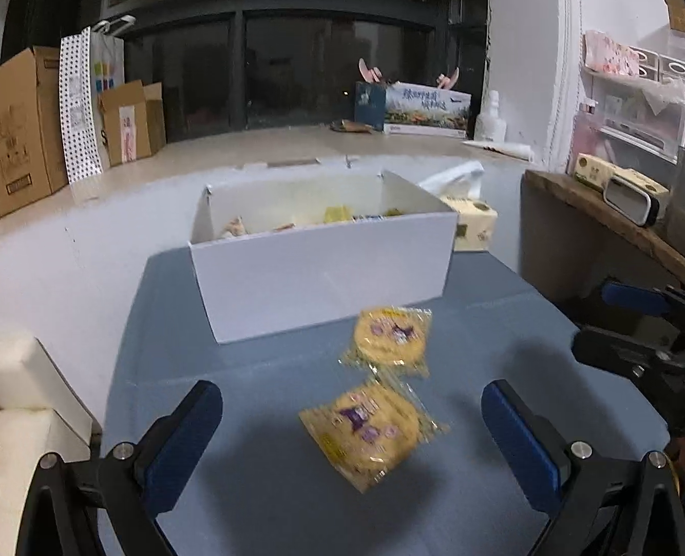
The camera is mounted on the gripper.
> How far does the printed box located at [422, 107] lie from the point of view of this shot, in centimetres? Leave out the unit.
81
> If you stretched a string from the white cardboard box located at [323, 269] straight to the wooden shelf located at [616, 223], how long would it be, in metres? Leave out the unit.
0.58
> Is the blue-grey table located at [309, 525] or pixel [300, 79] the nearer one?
blue-grey table located at [309, 525]
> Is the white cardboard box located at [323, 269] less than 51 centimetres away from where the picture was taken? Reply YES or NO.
YES.
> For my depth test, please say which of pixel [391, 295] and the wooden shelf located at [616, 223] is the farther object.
wooden shelf located at [616, 223]
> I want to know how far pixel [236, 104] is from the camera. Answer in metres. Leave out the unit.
0.87
